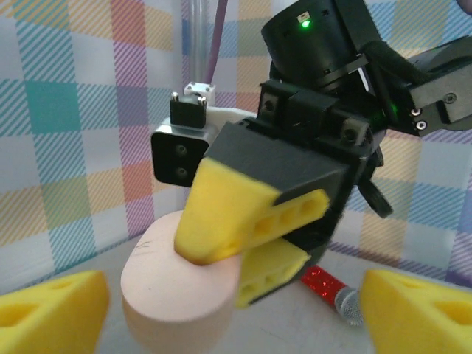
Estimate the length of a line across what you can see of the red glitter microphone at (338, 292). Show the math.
Physical span ≈ 4.1 cm
Opposite edges: (328, 304), (345, 284)
Span in pixels = sqrt((345 - 328)^2 + (304 - 284)^2) = 26 px
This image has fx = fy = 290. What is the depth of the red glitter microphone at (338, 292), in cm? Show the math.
Distance from the camera = focal length * physical span / span in pixels = 290 * 4.1 / 26 = 45.7 cm
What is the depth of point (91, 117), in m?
0.57
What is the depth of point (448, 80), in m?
0.17
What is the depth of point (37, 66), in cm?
47.5
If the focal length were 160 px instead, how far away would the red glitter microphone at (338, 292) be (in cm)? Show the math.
Distance from the camera = focal length * physical span / span in pixels = 160 * 4.1 / 26 = 25.2 cm
